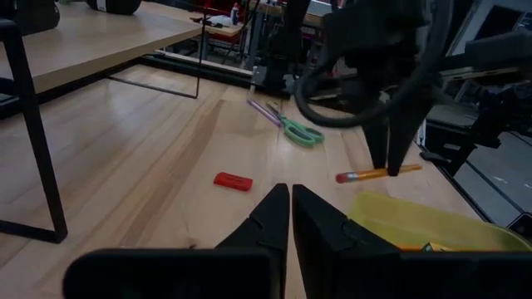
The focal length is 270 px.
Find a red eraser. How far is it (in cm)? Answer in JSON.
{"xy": [226, 179], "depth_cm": 37.2}
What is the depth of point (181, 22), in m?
0.510
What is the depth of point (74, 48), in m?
0.253
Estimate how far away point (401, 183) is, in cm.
47.7
